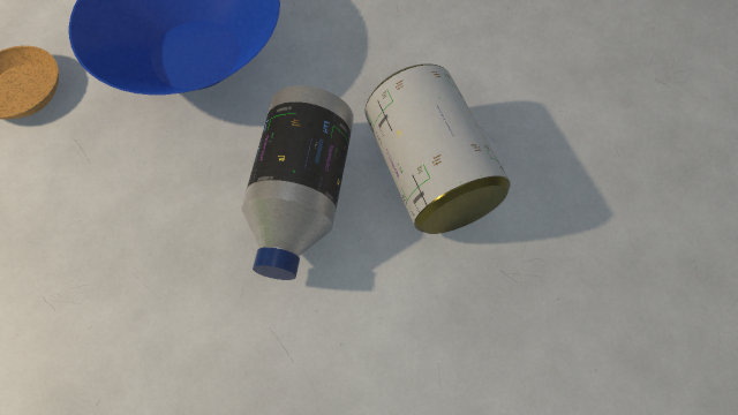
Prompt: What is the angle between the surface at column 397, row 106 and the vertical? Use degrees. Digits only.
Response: 55

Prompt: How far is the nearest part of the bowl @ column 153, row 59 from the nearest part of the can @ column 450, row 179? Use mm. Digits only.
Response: 95

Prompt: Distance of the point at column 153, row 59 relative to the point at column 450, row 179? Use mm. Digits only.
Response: 306

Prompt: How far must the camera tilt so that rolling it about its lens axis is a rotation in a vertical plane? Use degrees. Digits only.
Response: 65

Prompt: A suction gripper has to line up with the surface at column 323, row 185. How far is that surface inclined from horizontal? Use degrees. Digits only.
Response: 49

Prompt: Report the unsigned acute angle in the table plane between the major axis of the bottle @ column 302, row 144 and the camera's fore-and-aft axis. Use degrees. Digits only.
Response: 9

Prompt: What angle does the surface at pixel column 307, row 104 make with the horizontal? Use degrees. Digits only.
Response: 5

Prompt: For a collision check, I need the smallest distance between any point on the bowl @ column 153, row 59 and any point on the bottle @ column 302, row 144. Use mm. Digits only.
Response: 33

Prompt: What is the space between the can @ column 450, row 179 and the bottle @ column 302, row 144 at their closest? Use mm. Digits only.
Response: 10

